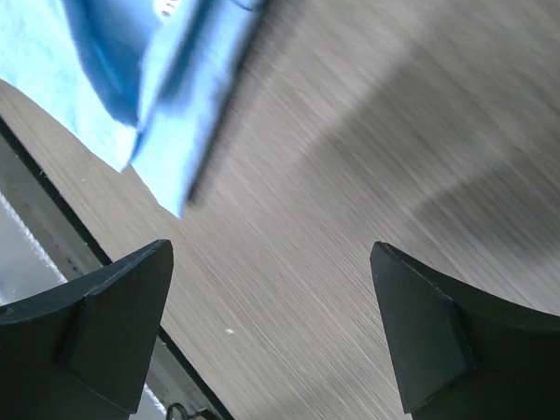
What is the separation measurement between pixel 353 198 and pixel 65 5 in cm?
18.9

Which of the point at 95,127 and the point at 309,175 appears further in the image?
the point at 95,127

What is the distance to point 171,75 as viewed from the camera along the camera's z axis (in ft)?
0.628

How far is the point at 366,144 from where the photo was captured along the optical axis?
16.7 cm

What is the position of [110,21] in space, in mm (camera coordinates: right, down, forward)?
(-94, -104, 199)

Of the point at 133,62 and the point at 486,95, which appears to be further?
the point at 133,62

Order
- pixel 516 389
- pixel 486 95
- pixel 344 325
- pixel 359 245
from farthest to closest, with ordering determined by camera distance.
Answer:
pixel 344 325 > pixel 359 245 > pixel 486 95 > pixel 516 389

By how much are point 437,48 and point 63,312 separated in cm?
14.5

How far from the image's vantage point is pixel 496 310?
0.255 feet

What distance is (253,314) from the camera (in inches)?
10.57

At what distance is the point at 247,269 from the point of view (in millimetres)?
251

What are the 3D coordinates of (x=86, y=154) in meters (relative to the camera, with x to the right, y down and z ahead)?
(-0.169, -0.048, 0.315)

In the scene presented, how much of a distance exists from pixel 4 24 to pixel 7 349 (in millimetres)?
275

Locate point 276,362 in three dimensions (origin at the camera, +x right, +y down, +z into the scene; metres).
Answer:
(-0.003, 0.116, 0.278)

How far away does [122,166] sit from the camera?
260 millimetres

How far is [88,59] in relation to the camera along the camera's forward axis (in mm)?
203

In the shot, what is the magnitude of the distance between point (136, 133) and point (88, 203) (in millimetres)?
159

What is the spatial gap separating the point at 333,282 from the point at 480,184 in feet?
0.319

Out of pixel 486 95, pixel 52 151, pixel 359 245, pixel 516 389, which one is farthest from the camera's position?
pixel 52 151

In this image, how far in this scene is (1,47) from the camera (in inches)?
9.94

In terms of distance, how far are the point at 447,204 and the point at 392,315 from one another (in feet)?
0.200

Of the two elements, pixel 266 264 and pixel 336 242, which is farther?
pixel 266 264

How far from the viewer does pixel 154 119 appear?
8.59 inches
